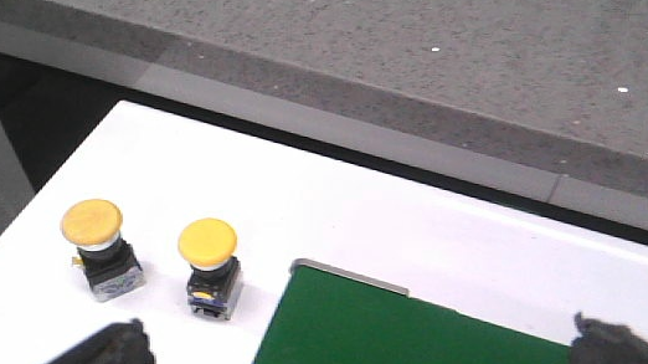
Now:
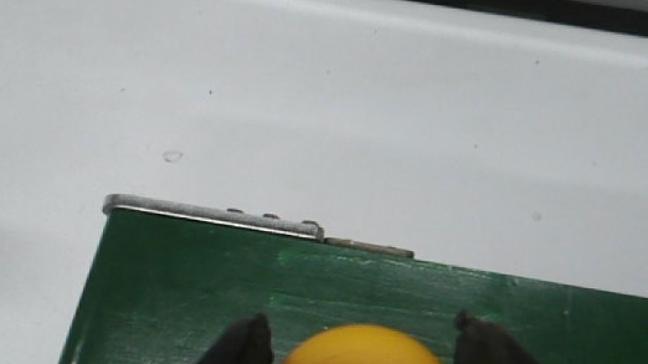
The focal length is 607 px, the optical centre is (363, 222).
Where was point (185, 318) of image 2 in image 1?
[332, 324]
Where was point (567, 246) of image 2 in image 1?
hidden
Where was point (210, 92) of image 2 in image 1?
[333, 227]
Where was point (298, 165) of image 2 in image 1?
[382, 275]
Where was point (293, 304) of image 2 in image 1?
[389, 326]
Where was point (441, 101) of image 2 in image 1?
[473, 251]
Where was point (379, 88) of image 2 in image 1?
[435, 239]
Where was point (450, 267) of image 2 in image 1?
[476, 320]
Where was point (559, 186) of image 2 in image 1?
[543, 310]
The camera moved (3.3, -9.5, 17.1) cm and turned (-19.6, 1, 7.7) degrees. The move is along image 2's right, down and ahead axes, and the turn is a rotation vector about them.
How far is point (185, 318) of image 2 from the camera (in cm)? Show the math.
Same point in image 1: (332, 324)
Lens distortion: small
Without the rotation = (332, 324) rotated by (19.6, -1, -7.7) degrees = (321, 119)
Shift in y = 119 - 318 = -199 px
Pixels from centre = 119 - 222 = -103 px
Depth = (focal length * move down - pixels from centre * move ahead) / shift = (607 * (-9.5) - (-103) * 17.1) / (-199) = (-5766.5 - (-1761.3)) / (-199) = -4005.2 / (-199) = 20.1 cm
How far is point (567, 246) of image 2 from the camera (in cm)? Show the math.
Same point in image 1: hidden, so can't triangulate
Estimated depth ~ 28.8 cm
